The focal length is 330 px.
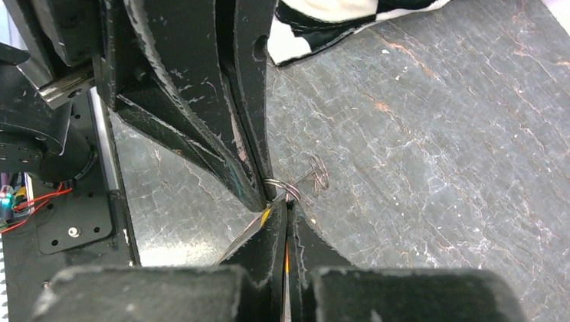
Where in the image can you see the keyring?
[276,186]

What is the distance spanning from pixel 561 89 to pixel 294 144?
0.414 metres

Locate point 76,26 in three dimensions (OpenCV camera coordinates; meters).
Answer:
(-0.050, -0.033, 0.081)

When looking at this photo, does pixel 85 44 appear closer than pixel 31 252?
Yes

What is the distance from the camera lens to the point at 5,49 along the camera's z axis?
25.4cm

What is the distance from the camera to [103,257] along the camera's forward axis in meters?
0.337

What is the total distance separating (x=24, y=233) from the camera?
33.5 centimetres

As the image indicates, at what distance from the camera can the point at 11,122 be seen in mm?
242

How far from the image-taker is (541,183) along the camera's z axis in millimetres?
416

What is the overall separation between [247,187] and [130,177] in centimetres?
27.8

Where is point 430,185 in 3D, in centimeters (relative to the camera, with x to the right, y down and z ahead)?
(17.8, 3.0, 40.2)

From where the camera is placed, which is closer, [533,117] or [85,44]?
[85,44]

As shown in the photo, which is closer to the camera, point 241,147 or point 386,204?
point 241,147

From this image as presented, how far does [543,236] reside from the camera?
1.273 ft

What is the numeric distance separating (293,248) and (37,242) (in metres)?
0.351

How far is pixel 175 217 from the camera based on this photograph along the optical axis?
0.360 meters

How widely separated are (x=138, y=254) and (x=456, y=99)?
1.466 ft

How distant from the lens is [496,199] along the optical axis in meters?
0.402
